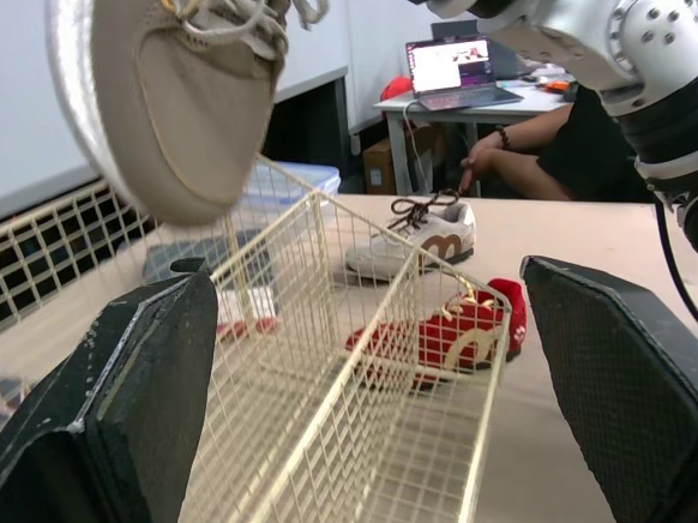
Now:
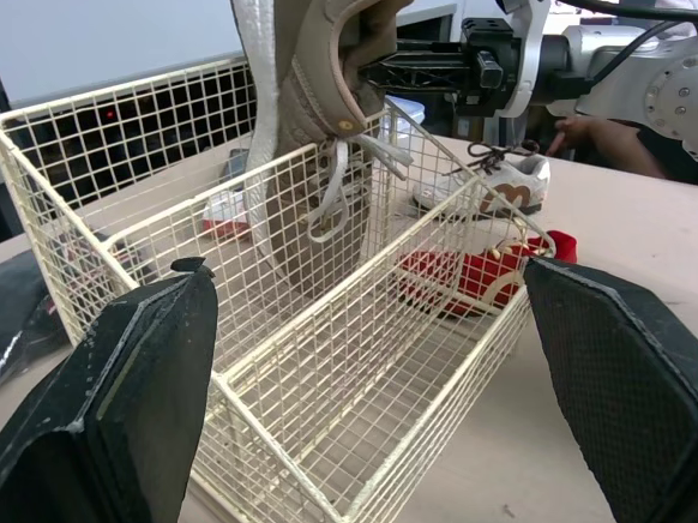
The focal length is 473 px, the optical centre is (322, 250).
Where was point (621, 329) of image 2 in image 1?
on the gripper
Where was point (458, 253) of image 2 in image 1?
[412, 323]
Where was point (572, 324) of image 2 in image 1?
on the gripper
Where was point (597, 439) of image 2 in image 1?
on the gripper
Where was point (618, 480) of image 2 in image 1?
on the gripper
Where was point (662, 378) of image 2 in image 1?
on the gripper
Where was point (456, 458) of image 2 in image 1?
out of view
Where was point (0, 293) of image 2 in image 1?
out of view
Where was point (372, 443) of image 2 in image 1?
out of view
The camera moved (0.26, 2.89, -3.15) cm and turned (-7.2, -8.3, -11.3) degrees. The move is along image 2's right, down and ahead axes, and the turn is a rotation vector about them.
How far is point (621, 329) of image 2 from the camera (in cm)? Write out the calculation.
In image 1: it moves with the camera, so can't triangulate
Depth by eye ≈ 6.7 cm
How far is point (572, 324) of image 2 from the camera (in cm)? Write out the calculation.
In image 1: it moves with the camera, so can't triangulate
Depth by eye ≈ 8.2 cm
